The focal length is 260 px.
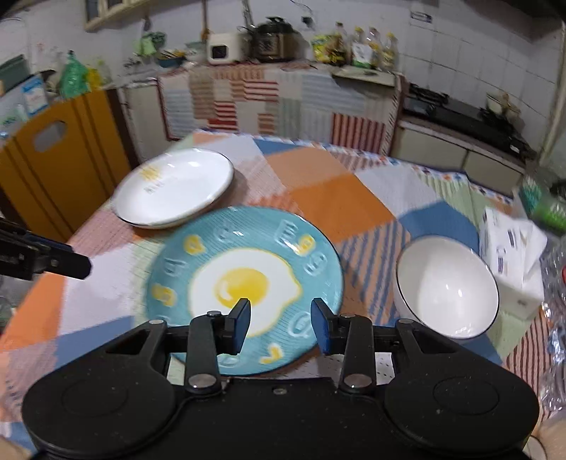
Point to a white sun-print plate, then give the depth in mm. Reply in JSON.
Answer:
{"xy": [173, 187], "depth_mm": 425}

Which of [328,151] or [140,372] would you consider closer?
[140,372]

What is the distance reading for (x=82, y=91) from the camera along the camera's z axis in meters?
1.505

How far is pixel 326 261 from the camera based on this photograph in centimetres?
26.4

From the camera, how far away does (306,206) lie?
0.385 meters

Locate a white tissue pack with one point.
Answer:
[513,244]

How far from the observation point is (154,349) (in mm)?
70

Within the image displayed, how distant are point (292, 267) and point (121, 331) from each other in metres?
0.213

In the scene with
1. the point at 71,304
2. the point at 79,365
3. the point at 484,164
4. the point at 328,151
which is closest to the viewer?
the point at 79,365

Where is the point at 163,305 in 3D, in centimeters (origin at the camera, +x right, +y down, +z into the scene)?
(-11.8, 6.1, 24.8)

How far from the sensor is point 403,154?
1107 mm

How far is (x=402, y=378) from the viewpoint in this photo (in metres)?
0.055

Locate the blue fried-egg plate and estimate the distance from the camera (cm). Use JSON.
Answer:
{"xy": [244, 283], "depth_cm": 27.8}

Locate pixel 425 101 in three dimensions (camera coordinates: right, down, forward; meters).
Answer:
(0.685, -0.676, 0.963)

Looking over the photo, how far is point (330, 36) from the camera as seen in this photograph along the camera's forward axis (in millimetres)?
1109

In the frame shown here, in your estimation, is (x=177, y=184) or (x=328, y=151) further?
(x=328, y=151)

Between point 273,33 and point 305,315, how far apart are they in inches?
58.11

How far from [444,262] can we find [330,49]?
1.430m

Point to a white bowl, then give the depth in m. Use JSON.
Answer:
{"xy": [446, 287], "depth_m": 0.251}

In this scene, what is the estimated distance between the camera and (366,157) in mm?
481

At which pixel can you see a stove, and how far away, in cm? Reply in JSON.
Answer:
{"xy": [460, 116], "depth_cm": 91.2}

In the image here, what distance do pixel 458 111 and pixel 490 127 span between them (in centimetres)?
17.9
